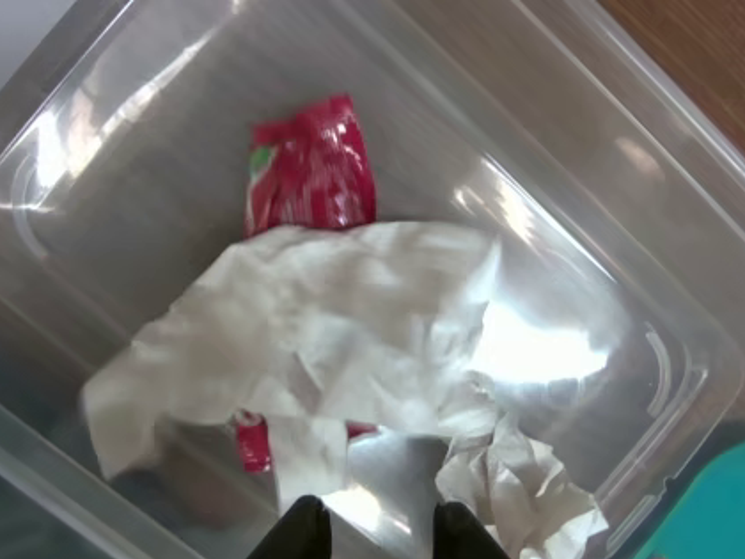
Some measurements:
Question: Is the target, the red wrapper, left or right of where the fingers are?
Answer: left

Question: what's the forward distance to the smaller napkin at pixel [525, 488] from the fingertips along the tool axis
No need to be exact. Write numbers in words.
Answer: ten centimetres

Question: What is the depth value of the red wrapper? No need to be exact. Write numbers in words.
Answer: twenty-one centimetres

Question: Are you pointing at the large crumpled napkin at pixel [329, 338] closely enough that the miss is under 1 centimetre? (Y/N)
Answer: N

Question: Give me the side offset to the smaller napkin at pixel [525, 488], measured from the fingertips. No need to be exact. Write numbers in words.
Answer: five centimetres to the right

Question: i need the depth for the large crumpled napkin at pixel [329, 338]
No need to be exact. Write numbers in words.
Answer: twenty centimetres

